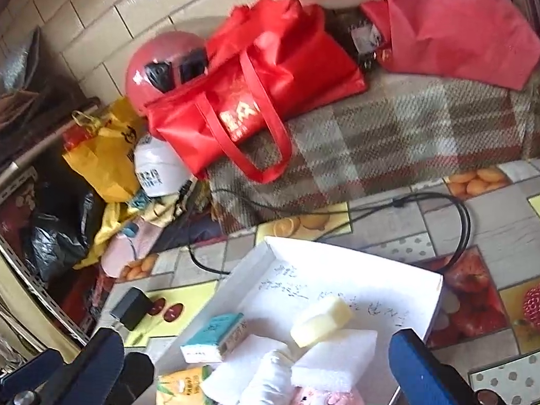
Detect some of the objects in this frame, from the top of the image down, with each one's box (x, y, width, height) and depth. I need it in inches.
1. red helmet: [125, 31, 82, 85], 23.6 in
2. yellow plastic bag: [63, 98, 82, 105], 29.3 in
3. white helmet: [134, 134, 57, 64], 29.1 in
4. yellow sponge: [290, 295, 62, 53], 11.2 in
5. teal small box: [180, 313, 67, 51], 12.4 in
6. white foam block: [291, 329, 86, 64], 9.5 in

